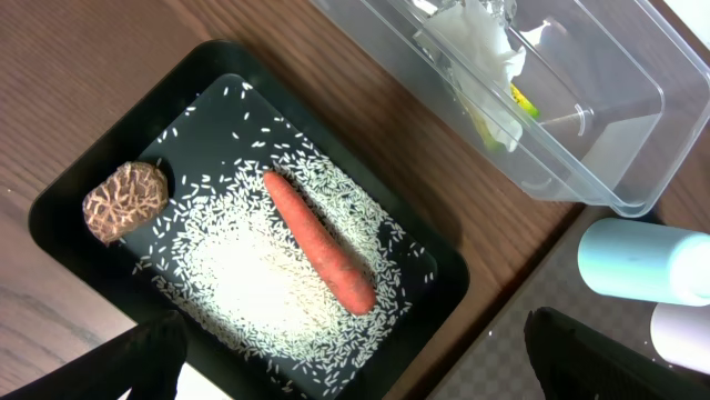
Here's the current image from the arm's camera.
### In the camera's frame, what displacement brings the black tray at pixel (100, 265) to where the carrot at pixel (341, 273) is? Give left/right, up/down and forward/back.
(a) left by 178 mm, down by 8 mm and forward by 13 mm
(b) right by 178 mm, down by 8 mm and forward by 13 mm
(b)

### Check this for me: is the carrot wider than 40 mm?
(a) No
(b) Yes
(a)

